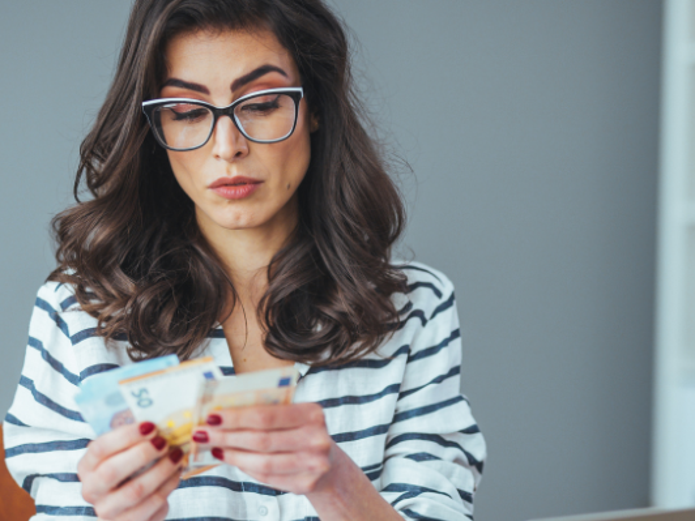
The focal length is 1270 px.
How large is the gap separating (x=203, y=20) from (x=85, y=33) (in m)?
1.31

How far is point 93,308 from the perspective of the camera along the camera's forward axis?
149 cm

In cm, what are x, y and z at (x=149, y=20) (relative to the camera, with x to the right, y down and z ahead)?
(-22, -27, 150)

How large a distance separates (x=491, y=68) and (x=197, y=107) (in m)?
1.91

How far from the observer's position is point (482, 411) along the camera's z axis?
3.28 meters

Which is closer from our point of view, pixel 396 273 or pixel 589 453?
pixel 396 273

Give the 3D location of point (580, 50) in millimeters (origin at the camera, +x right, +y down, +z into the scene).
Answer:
(639, -578, 3447)

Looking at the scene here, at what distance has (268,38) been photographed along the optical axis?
152cm

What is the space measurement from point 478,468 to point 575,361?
1.96 m

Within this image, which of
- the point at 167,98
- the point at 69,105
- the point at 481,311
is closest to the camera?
the point at 167,98

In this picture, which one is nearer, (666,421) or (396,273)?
(396,273)

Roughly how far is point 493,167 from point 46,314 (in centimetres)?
196

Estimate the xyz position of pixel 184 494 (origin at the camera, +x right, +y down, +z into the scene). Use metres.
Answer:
(-0.18, 0.26, 1.43)

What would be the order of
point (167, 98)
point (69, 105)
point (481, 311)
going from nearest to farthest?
point (167, 98) < point (69, 105) < point (481, 311)

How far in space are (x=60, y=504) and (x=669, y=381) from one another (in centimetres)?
245

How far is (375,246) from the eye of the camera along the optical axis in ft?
5.37

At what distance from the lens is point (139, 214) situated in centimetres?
158

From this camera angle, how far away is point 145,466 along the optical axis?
3.60 ft

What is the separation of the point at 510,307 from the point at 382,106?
65 centimetres

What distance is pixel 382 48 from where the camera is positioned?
3103mm

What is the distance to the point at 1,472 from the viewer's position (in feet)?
5.21

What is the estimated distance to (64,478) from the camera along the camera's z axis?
56.0 inches

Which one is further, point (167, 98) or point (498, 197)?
point (498, 197)
